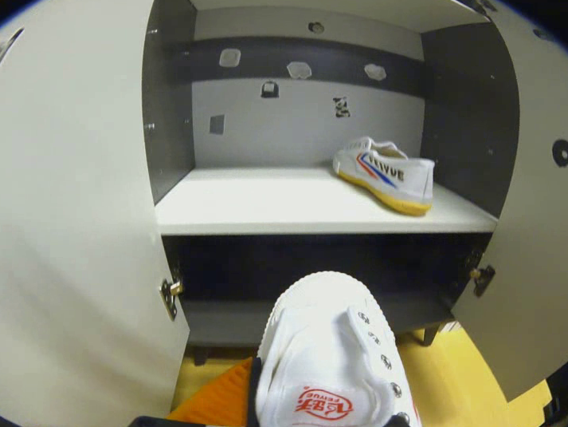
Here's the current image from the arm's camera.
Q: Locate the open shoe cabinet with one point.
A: (315, 207)
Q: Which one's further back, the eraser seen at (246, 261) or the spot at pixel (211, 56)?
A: Not in the image.
